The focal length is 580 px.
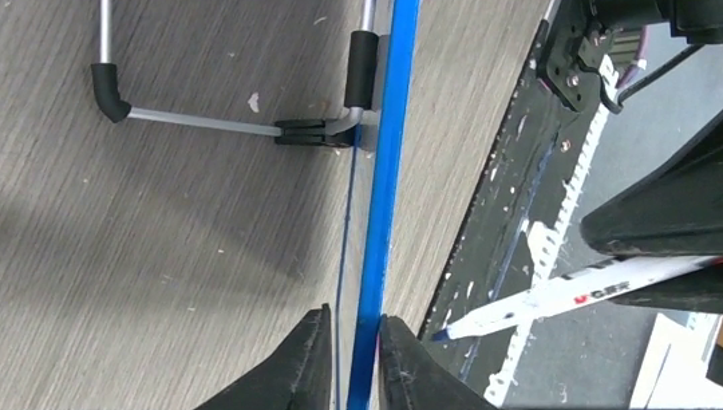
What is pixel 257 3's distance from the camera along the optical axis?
31.7 cm

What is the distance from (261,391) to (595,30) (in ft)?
1.639

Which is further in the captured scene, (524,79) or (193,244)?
(524,79)

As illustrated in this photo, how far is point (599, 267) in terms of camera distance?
158 mm

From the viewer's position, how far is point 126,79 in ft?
0.910

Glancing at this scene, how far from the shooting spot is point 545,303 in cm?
16.0

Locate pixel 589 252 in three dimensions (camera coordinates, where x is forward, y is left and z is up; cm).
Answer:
(56.0, -22.2, -4.7)

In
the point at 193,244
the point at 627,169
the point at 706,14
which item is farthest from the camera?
the point at 627,169

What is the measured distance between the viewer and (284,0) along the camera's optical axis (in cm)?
32.7

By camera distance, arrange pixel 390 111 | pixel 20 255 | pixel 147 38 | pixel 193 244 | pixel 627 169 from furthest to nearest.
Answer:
1. pixel 627 169
2. pixel 193 244
3. pixel 147 38
4. pixel 20 255
5. pixel 390 111

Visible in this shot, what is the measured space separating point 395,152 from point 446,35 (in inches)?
11.70

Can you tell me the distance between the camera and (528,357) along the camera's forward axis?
20.11 inches

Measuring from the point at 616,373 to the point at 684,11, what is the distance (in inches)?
15.07

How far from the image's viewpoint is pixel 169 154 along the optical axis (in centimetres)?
29.3

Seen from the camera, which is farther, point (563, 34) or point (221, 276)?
point (563, 34)

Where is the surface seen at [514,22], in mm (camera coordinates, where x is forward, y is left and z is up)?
(456, -118, 140)

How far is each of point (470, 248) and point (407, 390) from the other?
368 mm

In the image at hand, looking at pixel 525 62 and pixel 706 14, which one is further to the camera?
pixel 525 62

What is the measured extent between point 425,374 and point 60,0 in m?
0.244

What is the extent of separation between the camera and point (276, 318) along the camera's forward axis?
0.342 metres

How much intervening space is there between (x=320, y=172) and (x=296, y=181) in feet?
0.059

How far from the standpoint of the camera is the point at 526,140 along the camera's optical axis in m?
0.479

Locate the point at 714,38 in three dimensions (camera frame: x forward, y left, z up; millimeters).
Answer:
(427, -256, 120)
